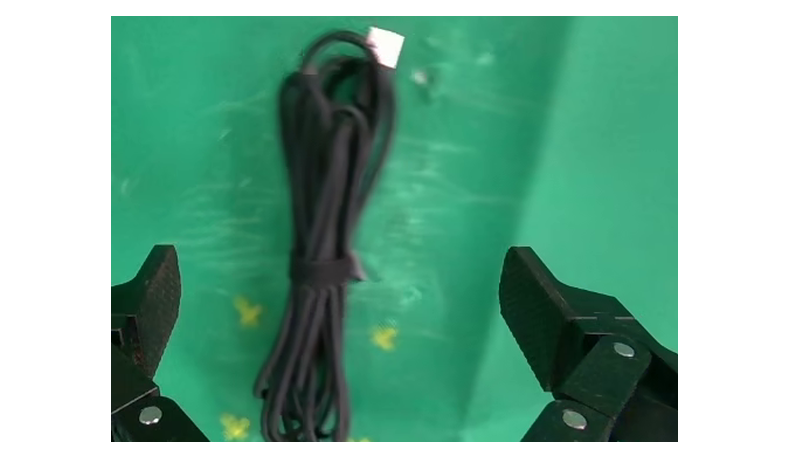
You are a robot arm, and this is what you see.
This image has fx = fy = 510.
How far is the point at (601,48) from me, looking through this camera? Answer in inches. Around 8.6 inches.
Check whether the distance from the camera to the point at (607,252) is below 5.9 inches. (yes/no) No
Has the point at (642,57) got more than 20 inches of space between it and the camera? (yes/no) No
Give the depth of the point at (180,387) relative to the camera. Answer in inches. Its depth is about 8.8 inches.
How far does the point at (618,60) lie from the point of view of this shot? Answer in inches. Roughly 8.7 inches.
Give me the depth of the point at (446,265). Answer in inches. The point at (446,265) sits about 9.0 inches away.
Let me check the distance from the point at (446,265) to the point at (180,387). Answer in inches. Roughly 5.3 inches in a straight line.
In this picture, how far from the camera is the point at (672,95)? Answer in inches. That's 9.0 inches.
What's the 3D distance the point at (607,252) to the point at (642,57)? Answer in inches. The distance is about 3.2 inches.
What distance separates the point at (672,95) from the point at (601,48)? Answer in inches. About 1.4 inches.
